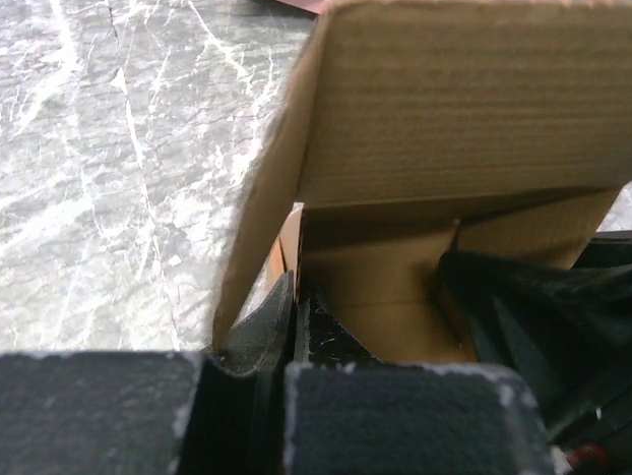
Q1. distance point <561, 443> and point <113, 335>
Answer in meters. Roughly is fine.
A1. 0.21

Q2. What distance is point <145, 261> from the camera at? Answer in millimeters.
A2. 236

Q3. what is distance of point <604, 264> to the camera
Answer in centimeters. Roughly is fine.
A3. 13

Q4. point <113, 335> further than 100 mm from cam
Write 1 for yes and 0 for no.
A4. 1

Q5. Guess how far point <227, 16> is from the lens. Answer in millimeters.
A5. 360

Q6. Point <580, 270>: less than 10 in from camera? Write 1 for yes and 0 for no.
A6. 1

